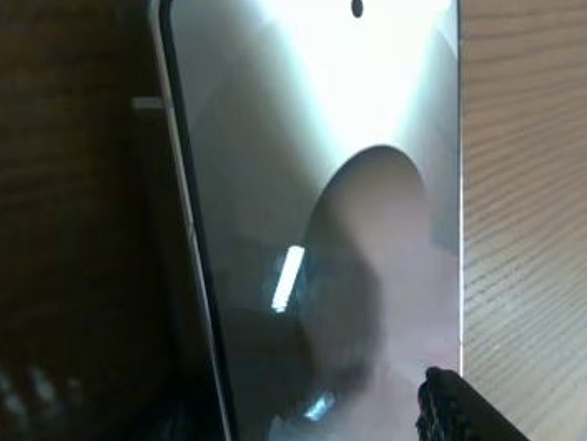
**Question:** how much do we translate the arm in the plane at right angles to the fingers to target the phone
I need it in cm.
**Answer:** 0 cm to the left / 6 cm up

